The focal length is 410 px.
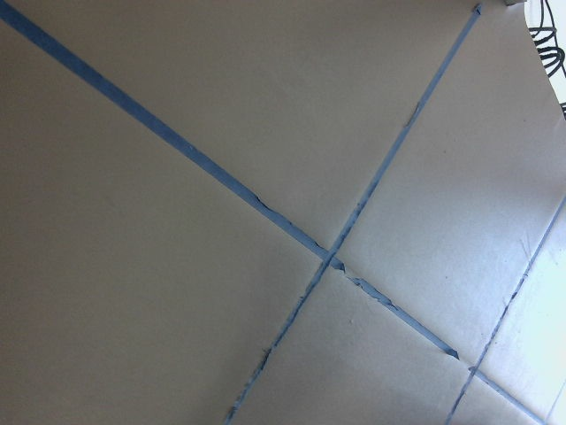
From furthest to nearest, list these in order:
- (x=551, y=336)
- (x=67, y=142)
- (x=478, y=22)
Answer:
1. (x=551, y=336)
2. (x=478, y=22)
3. (x=67, y=142)

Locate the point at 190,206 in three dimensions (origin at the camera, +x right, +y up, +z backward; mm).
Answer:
(-73, 6, -323)

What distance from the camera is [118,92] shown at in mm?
278

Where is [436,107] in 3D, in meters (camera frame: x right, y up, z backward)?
(0.171, 0.120, -0.461)

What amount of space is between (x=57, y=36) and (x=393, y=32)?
0.298 m

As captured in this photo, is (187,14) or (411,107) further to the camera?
(411,107)

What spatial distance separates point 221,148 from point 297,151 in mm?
74

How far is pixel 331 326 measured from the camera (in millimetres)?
439

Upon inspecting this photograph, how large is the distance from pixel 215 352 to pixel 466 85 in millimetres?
406

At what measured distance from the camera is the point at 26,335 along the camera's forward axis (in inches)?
10.89

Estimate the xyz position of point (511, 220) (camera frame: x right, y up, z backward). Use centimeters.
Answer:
(33.6, -0.8, -60.6)

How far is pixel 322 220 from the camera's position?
0.402 meters

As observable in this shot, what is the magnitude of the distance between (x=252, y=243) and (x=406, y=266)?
0.218 m

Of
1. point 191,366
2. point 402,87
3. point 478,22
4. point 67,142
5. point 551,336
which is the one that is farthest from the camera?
point 551,336

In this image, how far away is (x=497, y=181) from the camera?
1.845 ft

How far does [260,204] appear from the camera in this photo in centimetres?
35.8

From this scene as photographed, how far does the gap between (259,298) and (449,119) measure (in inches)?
11.89

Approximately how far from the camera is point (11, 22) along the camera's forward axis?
0.782 feet

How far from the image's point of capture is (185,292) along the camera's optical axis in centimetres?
33.6

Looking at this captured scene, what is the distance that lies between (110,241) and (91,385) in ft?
0.367

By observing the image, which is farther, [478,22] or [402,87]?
[478,22]

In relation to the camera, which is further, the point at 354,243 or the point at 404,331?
the point at 404,331

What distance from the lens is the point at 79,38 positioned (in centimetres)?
25.9
